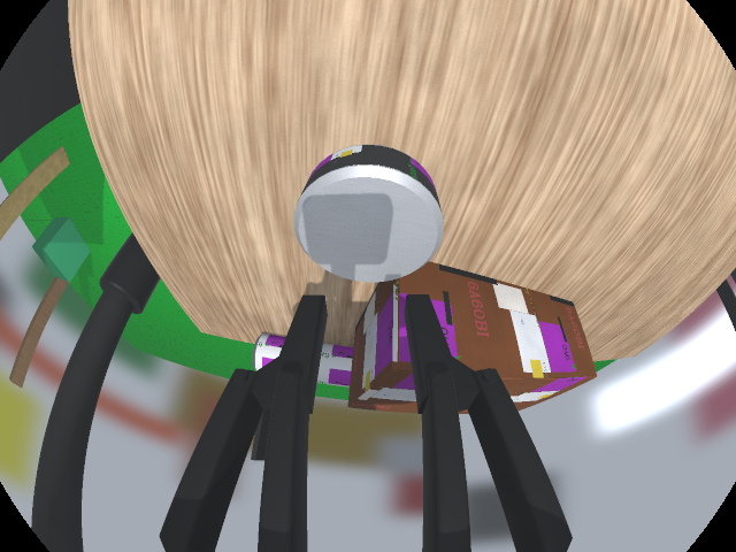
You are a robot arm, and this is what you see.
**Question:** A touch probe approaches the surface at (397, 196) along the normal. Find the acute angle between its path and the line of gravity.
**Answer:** approximately 0°

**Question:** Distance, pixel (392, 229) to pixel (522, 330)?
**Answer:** approximately 14.1 centimetres

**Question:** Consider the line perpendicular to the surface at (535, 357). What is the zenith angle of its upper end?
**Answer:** approximately 90°

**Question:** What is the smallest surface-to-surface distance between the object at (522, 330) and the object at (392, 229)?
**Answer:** approximately 0.5 centimetres

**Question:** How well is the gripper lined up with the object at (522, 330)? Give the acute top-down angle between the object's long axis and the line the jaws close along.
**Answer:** approximately 15°

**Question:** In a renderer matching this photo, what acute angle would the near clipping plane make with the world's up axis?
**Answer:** approximately 40°

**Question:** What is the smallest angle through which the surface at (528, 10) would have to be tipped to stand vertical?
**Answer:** approximately 90°

